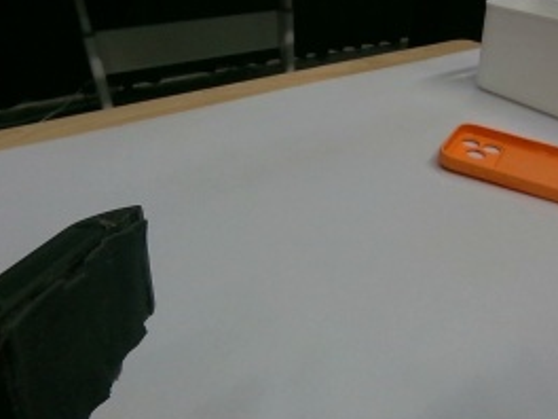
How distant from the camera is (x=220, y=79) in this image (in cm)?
227.7

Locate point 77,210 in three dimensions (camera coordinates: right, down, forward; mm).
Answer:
(-140, 1, 340)

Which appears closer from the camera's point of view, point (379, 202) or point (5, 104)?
point (379, 202)

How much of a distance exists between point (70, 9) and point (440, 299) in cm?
175.5

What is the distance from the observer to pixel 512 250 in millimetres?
283

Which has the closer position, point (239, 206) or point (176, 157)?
point (239, 206)

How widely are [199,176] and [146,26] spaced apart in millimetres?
1518

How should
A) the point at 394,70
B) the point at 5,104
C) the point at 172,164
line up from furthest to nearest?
the point at 5,104 > the point at 394,70 > the point at 172,164

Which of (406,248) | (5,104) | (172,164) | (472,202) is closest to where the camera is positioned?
(406,248)

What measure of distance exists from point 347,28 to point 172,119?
235.0cm

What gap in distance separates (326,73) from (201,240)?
0.40 meters

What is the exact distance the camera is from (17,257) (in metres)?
0.30

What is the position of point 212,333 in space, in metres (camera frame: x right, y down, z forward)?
(-0.034, 0.064, 0.242)

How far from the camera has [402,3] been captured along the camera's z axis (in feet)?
8.63

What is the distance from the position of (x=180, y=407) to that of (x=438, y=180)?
0.25 m

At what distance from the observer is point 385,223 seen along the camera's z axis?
0.31 meters

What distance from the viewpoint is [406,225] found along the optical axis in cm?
30.9

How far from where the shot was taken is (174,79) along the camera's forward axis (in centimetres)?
221.3

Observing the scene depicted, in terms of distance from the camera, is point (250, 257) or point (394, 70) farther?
point (394, 70)

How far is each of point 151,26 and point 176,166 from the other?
149.9 centimetres

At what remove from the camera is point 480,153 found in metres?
0.39

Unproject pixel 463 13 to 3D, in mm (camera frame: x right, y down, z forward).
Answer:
(587, -623, 1398)

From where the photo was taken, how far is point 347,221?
12.45 inches
